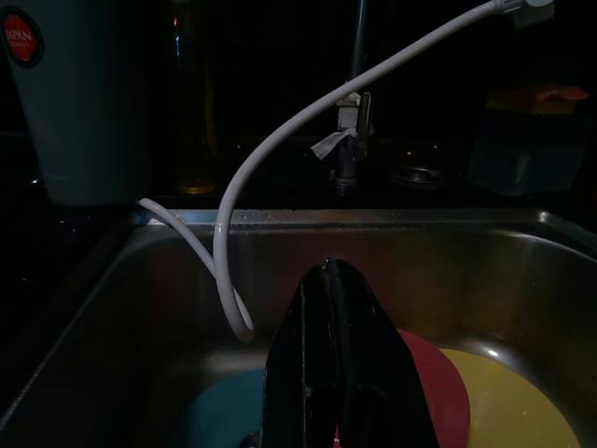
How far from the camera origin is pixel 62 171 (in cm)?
38.5

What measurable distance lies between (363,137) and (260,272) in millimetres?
200

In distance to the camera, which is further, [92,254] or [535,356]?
[535,356]

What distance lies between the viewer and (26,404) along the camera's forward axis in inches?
8.64

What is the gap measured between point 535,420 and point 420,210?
0.874 ft

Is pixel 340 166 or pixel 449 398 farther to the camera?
pixel 340 166

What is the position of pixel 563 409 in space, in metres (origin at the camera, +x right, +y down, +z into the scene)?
(0.301, 0.214, 0.423)

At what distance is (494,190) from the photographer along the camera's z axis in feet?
1.682

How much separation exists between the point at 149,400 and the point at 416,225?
0.371m

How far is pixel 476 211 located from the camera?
49.2cm

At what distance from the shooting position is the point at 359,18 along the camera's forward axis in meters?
0.418

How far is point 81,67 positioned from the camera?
13.69 inches

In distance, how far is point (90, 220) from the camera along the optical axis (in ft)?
1.231

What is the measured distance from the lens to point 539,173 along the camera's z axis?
0.494 meters

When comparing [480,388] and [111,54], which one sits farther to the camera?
[480,388]

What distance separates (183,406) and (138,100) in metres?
0.343

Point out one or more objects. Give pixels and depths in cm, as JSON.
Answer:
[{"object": "yellow plate", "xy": [507, 407], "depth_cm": 42.6}]

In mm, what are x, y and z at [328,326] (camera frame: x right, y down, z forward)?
(7, 22, 79)
